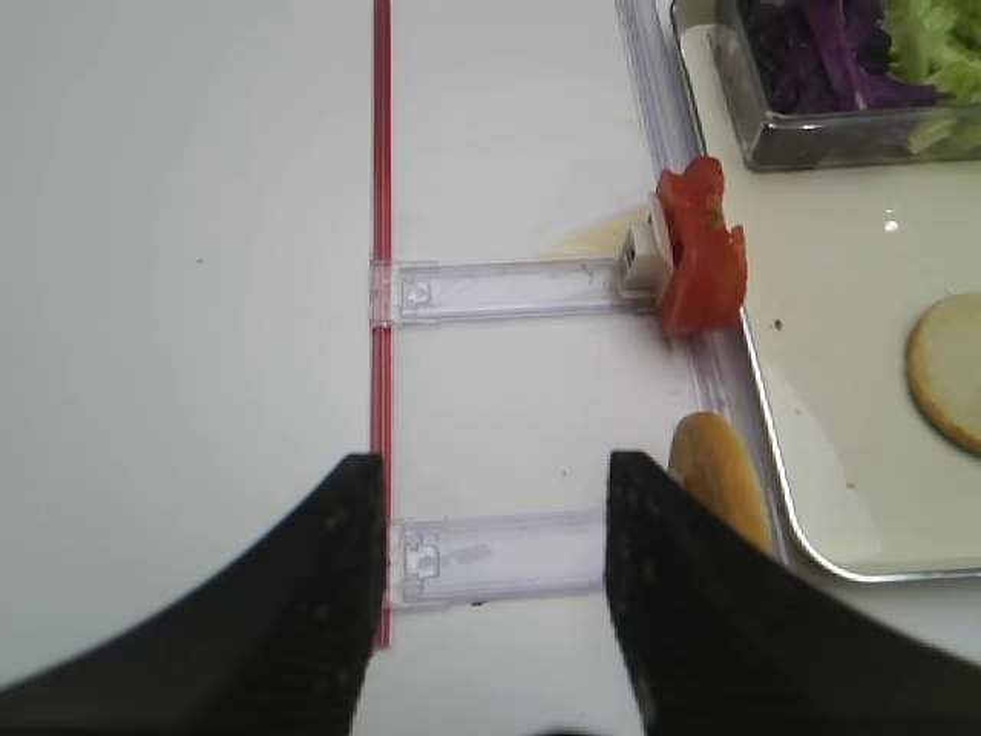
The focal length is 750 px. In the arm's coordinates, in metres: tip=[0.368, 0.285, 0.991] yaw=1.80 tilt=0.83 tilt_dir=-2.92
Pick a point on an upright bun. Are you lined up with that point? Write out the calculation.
Upright bun: pixel (721, 477)
Spot straight below the gripper: (485, 629)
Offset right in the image ≈ 0.084 m
Offset up in the image ≈ 0.044 m
Image right, in the arm's axes = (cos(yaw), sin(yaw)) = (cos(1.80), sin(1.80)) = (-0.227, 0.974)
Image up, in the arm's axes = (-sin(yaw), cos(yaw)) = (-0.974, -0.227)
Move = offset right * image right + offset up * image up = 0.084 * (-0.227, 0.974) + 0.044 * (-0.974, -0.227) = (-0.062, 0.072) m
New position = tip + move = (0.368, 0.285) + (-0.062, 0.072) = (0.306, 0.357) m
Length of the move = sqrt((-0.062)^2 + 0.072^2) = 0.095 m
Lined up (within 0.02 m)? 0.095 >= 0.02, so no
